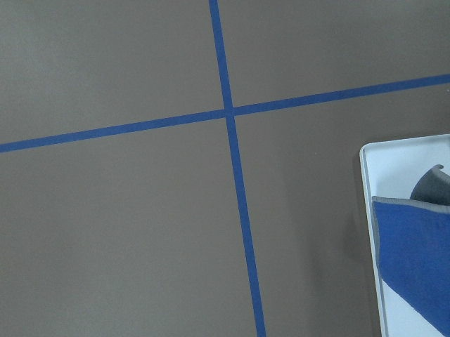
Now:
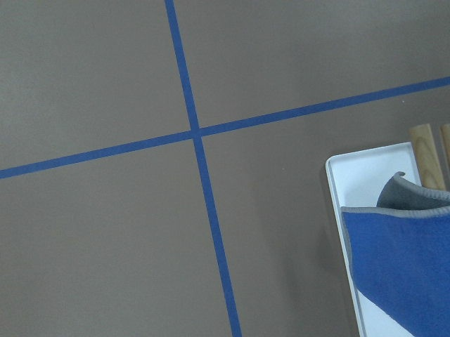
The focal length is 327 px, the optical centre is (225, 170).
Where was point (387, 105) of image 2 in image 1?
[430, 94]
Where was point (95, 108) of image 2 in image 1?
[131, 82]
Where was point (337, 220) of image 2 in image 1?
[367, 209]
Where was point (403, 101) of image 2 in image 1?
[448, 90]
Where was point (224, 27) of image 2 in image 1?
[265, 3]
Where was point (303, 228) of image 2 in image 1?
[331, 214]
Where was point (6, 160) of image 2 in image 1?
[45, 128]
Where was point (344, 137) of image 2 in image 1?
[381, 124]
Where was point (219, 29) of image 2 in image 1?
[259, 5]
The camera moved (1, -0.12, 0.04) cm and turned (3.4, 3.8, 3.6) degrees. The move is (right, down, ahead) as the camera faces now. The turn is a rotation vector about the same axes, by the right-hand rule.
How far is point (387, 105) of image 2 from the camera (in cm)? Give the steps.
In image 1: (430, 94)
Lens distortion: small
Corrected for the turn = (430, 94) rotated by (-3.4, -3.8, -3.6) degrees = (394, 105)
Parallax in x = 394 - 387 = 7 px, too small to triangulate
Depth ≈ 38.2 cm
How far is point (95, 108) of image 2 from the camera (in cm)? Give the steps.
In image 1: (131, 82)
Lens distortion: small
Corrected for the turn = (131, 82) rotated by (-3.4, -3.8, -3.6) degrees = (104, 108)
Parallax in x = 104 - 95 = 9 px, too small to triangulate
Depth ≈ 38.0 cm
